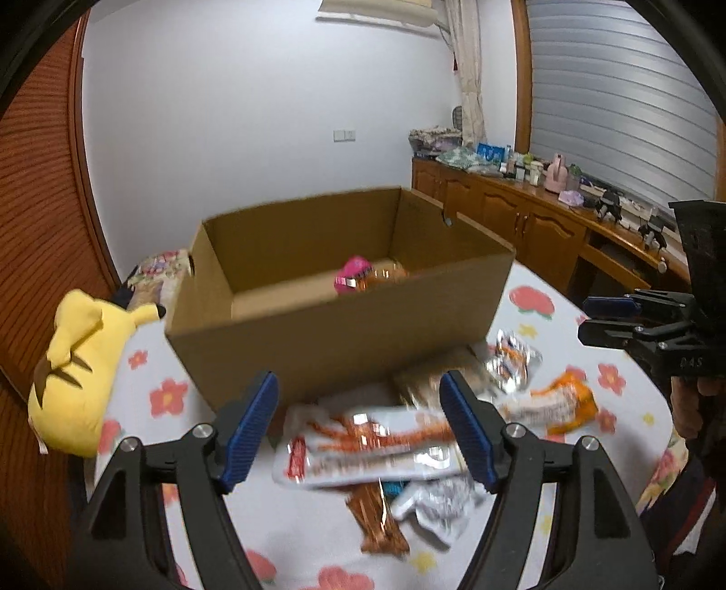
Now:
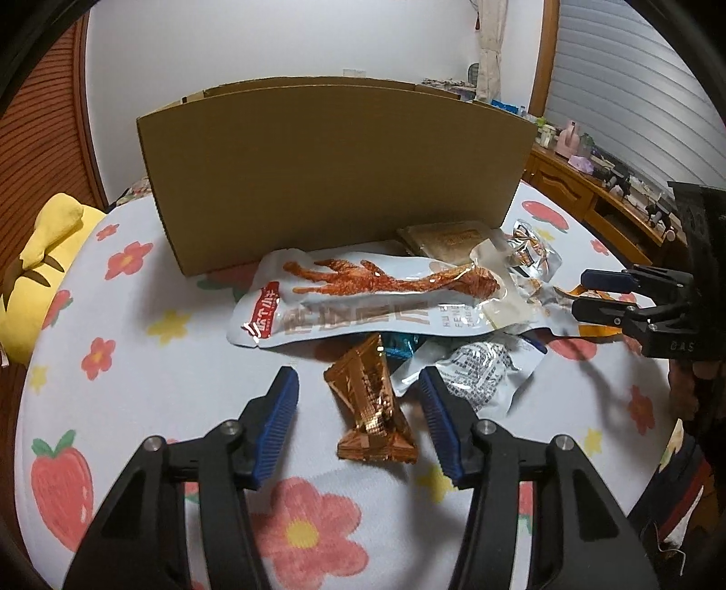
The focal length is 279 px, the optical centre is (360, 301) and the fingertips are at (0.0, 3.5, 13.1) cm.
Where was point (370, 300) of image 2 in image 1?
[372, 453]
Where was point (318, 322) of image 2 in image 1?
[337, 467]
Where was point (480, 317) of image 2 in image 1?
[453, 460]
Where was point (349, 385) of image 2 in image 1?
[363, 513]
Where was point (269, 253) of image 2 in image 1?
[292, 406]
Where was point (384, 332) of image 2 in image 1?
[383, 477]
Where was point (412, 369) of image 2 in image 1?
[403, 500]
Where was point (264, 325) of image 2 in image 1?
[298, 470]
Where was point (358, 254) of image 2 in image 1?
[362, 409]
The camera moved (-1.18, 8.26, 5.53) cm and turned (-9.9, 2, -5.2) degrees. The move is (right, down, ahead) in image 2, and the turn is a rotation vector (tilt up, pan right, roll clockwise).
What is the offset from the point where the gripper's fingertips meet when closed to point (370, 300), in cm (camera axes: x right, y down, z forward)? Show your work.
In image 1: (372, 453)
Lens distortion: too large to triangulate
Depth ≈ 15.1 cm
Right of the camera = (x − centre x) × depth / focal length = (370 − 360) × 15.1 / 279 = 0.5 cm
Down from the camera = (y − centre y) × depth / focal length = (300 − 301) × 15.1 / 279 = -0.1 cm
Offset = (right, down, depth) − fingertips = (0.5, -0.1, 15.1) − (0.0, 3.5, 13.1) = (0.5, -3.6, 2.0) cm
Would closing now pinch that exact spot? no
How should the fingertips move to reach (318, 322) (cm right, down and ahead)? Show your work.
In image 1: (337, 467)
Lens distortion: too large to triangulate
Depth ≈ 15.2 cm
Right of the camera = (x − centre x) × depth / focal length = (318 − 360) × 15.2 / 279 = -2.3 cm
Down from the camera = (y − centre y) × depth / focal length = (322 − 301) × 15.2 / 279 = 1.1 cm
Offset = (right, down, depth) − fingertips = (-2.3, 1.1, 15.2) − (0.0, 3.5, 13.1) = (-2.3, -2.4, 2.1) cm
Would closing now pinch that exact spot? no
